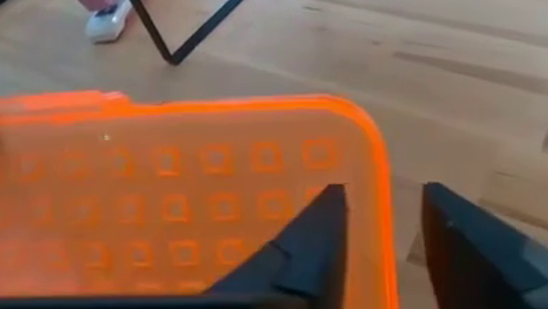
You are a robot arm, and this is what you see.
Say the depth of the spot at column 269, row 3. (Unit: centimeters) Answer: 38.5 cm
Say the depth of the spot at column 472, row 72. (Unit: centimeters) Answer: 28.2 cm
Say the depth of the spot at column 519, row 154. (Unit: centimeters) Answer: 23.7 cm
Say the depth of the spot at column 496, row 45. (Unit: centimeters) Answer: 29.1 cm
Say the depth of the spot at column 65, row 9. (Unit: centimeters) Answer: 45.6 cm
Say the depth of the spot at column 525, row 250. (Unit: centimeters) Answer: 6.6 cm
